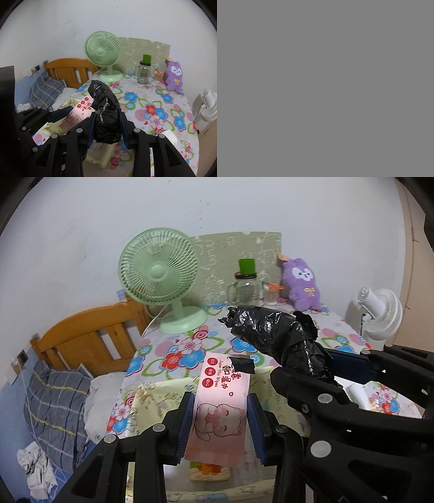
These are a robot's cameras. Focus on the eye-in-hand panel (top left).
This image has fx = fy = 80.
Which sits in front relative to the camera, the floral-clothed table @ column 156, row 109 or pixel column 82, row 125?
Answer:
Pixel column 82, row 125
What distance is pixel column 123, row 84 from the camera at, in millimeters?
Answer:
517 mm
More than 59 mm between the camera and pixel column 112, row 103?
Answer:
Yes
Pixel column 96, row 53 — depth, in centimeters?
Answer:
40.8 cm
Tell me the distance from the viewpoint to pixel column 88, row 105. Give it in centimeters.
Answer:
15.7 cm
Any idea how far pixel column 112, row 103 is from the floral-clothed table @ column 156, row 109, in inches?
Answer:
12.7 in
